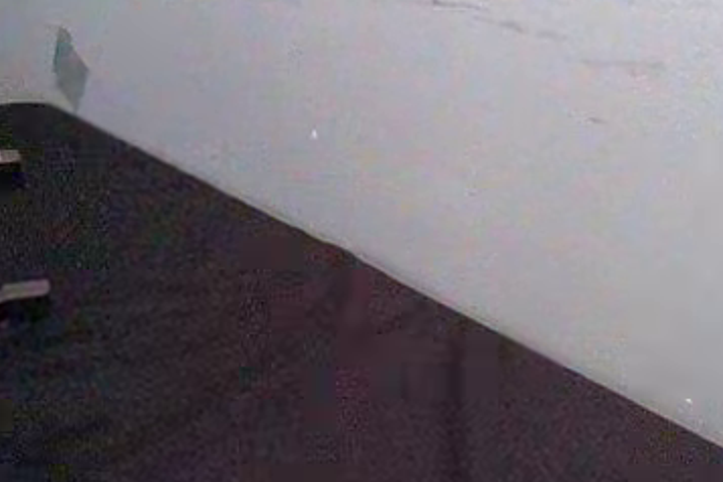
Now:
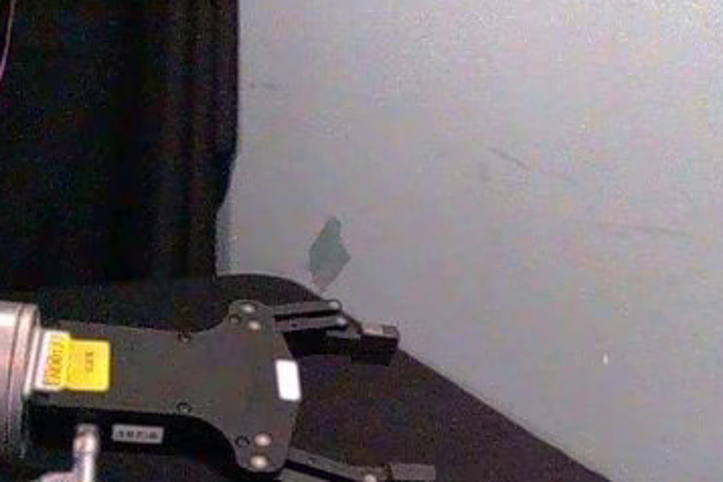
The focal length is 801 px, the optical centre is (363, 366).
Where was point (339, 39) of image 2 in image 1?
out of view
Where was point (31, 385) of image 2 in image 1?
out of view
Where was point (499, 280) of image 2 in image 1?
[213, 69]
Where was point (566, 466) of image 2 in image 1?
[300, 243]
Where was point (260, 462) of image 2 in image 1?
out of view
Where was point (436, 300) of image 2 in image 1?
[169, 99]
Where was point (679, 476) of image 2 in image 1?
[391, 233]
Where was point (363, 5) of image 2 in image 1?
out of view
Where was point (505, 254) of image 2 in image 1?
[210, 40]
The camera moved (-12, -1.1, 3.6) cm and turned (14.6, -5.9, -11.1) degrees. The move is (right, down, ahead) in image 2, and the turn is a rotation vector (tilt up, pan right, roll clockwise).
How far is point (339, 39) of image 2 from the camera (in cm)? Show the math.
Same point in image 1: out of view, so can't triangulate
Depth ≈ 70.9 cm
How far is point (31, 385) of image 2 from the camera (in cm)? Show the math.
Same point in image 1: out of view, so can't triangulate
Depth ≈ 27.5 cm
